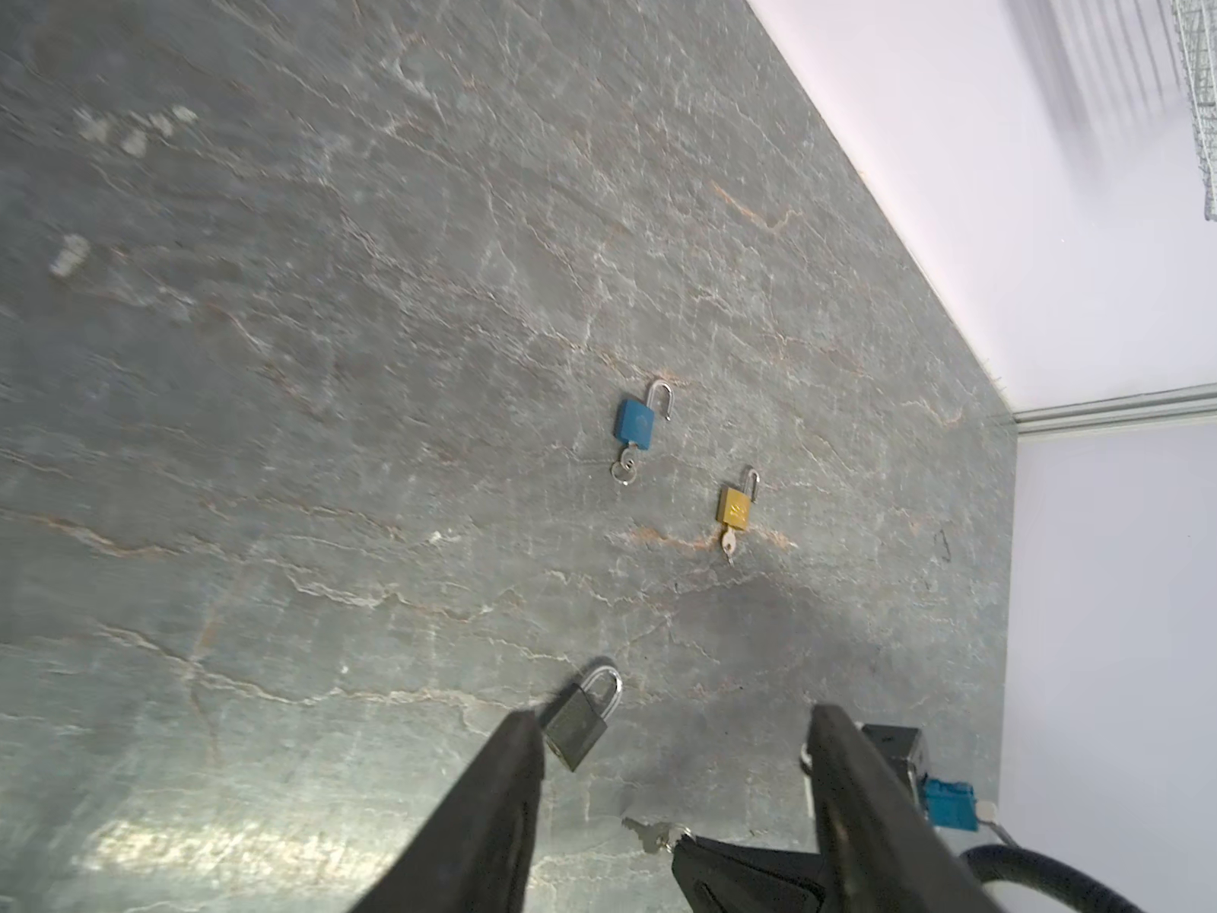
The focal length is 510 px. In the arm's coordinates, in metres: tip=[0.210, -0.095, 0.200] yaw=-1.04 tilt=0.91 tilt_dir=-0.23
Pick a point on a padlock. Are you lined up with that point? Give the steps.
Padlock: at (582, 719)
Going straight down, the gripper lands at: (383, 619)
Gap right in the picture ~ 0.099 m
Gap up in the picture ~ -0.059 m
Picture right, in the arm's axes = (cos(yaw), sin(yaw)) = (cos(-1.04), sin(-1.04)) = (0.506, -0.862)
Picture up, in the arm's axes = (-sin(yaw), cos(yaw)) = (0.862, 0.506)
Move = gap right * picture right + gap up * picture up = 0.099 * (0.506, -0.862) + (-0.059) * (0.862, 0.506) = (-0.001, -0.115) m
Target = tip + move = (0.210, -0.095) + (-0.001, -0.115) = (0.209, -0.210) m
Length of the move = sqrt((-0.001)**2 + (-0.115)**2) = 0.115 m
Lined up (within 0.02 m)? 0.115 >= 0.02, so no
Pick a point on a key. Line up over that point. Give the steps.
Key: at (649, 833)
Going straight down, the gripper lands at: (383, 619)
Gap right in the picture ~ 0.150 m
Gap up in the picture ~ -0.131 m
Picture right, in the arm's axes = (cos(yaw), sin(yaw)) = (cos(-1.04), sin(-1.04)) = (0.506, -0.862)
Picture up, in the arm's axes = (-sin(yaw), cos(yaw)) = (0.862, 0.506)
Move = gap right * picture right + gap up * picture up = 0.150 * (0.506, -0.862) + (-0.131) * (0.862, 0.506) = (-0.037, -0.196) m
Target = tip + move = (0.210, -0.095) + (-0.037, -0.196) = (0.173, -0.291) m
Length of the move = sqrt((-0.037)**2 + (-0.196)**2) = 0.199 m
Already lined up (within 0.02 m)? 0.199 >= 0.02, so no
